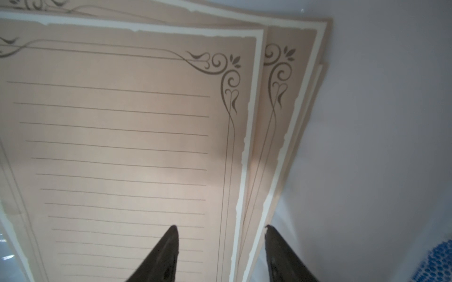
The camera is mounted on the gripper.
Check the distance from my fingertips to the paper at (123, 146).
A: 17.1 centimeters B: 4.2 centimeters C: 8.5 centimeters D: 34.3 centimeters
C
